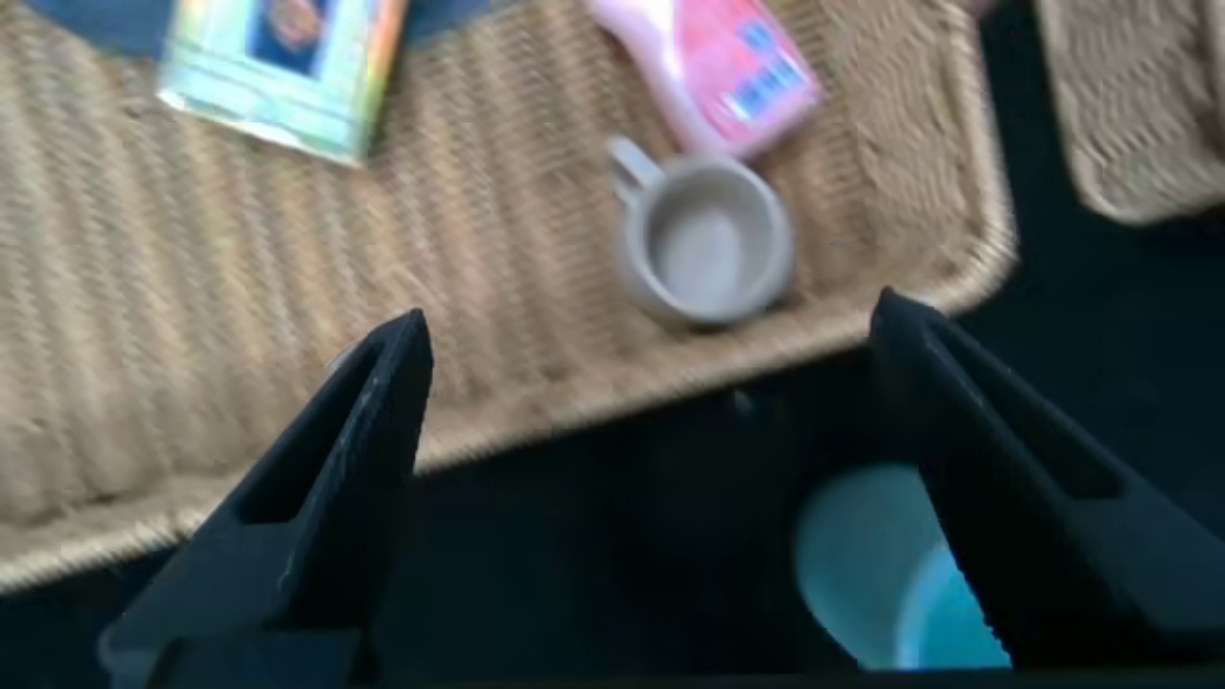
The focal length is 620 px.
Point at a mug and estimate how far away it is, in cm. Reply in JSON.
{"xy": [709, 238], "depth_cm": 22.2}
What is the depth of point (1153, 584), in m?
0.065
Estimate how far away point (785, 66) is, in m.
0.218
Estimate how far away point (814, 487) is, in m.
0.264
